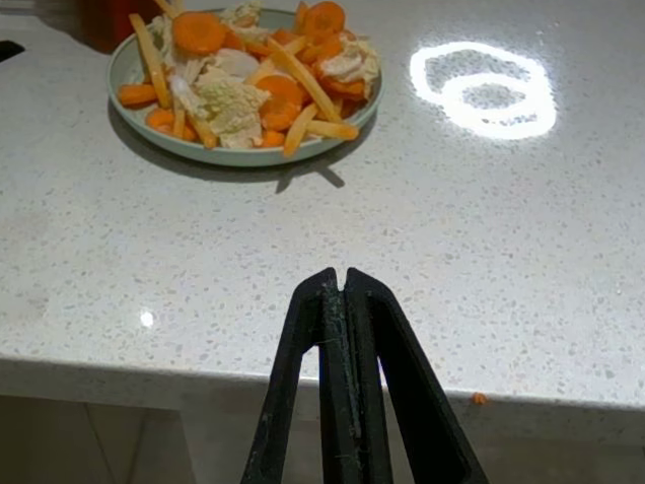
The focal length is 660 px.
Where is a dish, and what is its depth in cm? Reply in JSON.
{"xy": [249, 90], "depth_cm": 43.4}
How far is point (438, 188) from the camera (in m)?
0.44
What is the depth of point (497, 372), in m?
0.34
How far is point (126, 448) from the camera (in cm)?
110.4
